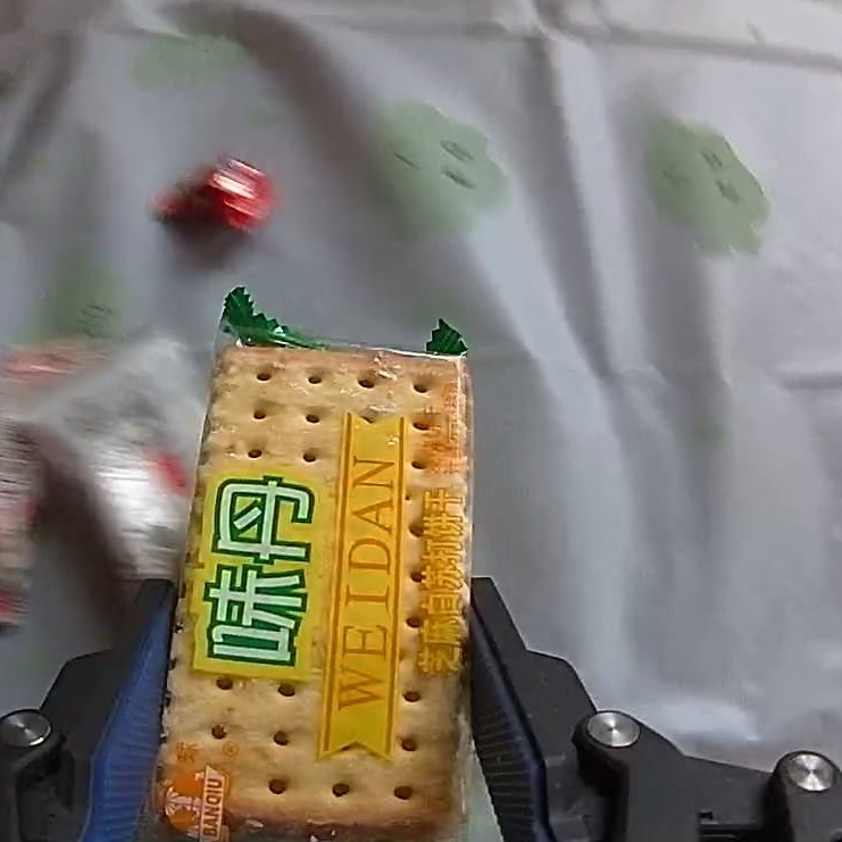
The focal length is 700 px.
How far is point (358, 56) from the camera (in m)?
0.254
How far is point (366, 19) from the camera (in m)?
0.271
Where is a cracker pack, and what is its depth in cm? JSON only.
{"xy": [315, 740], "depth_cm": 9.4}
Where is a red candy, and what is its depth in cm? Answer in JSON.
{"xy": [232, 191], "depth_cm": 21.7}
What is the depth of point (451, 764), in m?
0.093
